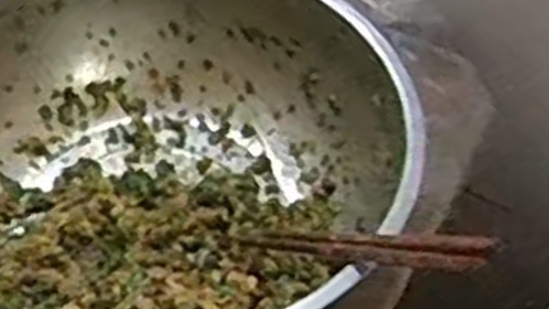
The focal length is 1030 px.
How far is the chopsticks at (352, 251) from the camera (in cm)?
52.5
